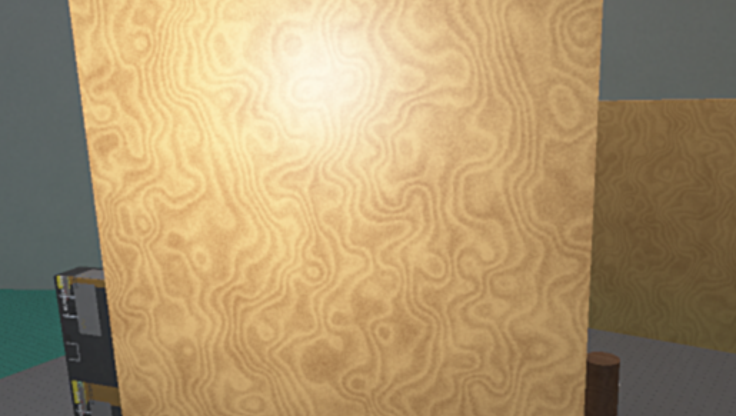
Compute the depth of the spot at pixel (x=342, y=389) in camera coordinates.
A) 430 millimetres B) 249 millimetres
A) 430 millimetres
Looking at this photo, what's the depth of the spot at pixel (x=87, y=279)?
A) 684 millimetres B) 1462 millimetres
A) 684 millimetres
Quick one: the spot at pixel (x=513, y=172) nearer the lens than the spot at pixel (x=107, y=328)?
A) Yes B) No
A) Yes
